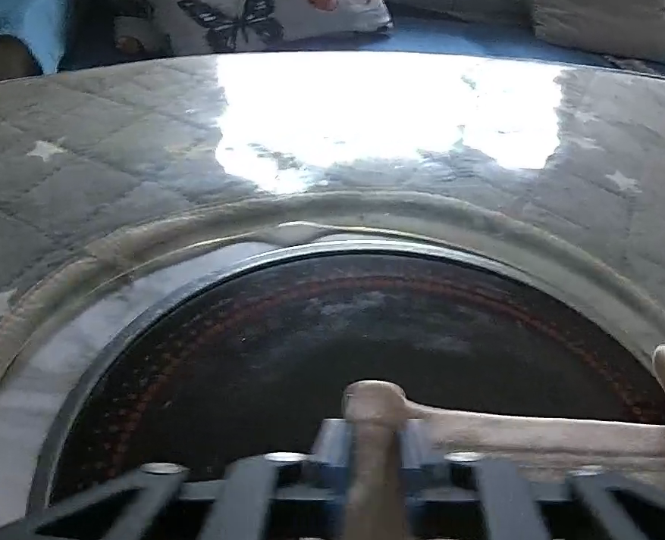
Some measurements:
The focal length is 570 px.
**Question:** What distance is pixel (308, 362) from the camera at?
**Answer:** Depth: 8 inches.

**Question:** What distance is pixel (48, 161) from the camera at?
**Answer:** Depth: 11 inches.

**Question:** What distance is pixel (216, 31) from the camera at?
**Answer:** Depth: 46 inches.

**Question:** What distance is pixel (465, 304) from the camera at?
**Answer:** Depth: 9 inches.

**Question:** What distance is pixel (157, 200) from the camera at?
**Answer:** Depth: 10 inches.

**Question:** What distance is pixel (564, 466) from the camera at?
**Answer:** Depth: 6 inches.

